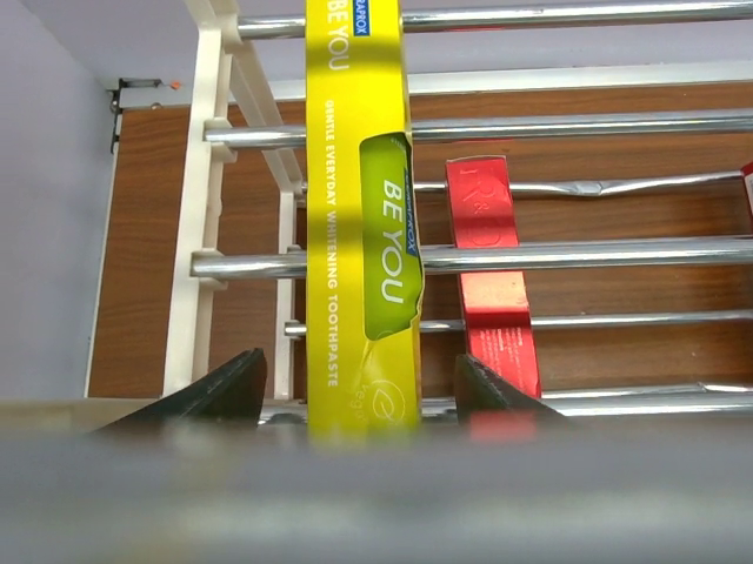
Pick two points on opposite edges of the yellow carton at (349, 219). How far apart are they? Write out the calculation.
Actual size ≈ 3.5 cm
Edge pixels: (307, 219), (416, 219)
Apparent size = 416 − 307 = 109 px
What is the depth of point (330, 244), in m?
0.133
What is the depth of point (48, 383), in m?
0.347
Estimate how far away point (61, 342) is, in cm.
36.1
